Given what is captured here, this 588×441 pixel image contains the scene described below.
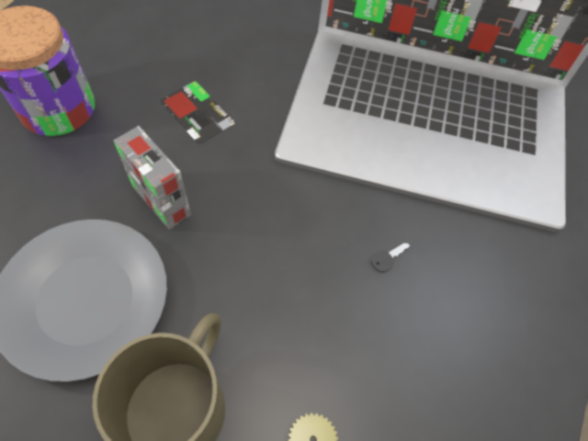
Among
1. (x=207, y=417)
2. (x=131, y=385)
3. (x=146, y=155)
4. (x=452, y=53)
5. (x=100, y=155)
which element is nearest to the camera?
(x=207, y=417)

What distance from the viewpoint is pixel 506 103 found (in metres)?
0.634

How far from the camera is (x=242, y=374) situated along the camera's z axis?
0.466m

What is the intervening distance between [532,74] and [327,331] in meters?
0.442

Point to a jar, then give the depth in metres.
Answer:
[42,73], 0.504 metres

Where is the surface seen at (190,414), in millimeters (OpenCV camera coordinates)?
(-92, 173, 443)

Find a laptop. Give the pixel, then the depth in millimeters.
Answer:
(443, 101), 630 millimeters

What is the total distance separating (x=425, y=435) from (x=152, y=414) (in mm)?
245

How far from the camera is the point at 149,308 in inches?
18.79

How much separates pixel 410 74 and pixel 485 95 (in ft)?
0.326

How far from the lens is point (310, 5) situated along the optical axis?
0.723 meters

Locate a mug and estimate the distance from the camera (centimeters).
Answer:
[162,389], 45.2 centimeters

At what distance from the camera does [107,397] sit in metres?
0.384

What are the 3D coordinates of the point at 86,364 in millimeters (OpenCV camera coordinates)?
(-187, 130, 449)

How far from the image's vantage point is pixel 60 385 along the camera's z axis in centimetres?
45.2

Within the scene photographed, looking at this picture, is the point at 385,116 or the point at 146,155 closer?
the point at 146,155

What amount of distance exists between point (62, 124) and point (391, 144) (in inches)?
15.02

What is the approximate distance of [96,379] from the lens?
45.6cm

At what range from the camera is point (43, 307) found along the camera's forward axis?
482mm

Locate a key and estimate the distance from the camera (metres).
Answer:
(386, 258), 0.529 metres

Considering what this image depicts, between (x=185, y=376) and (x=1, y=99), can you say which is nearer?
(x=185, y=376)
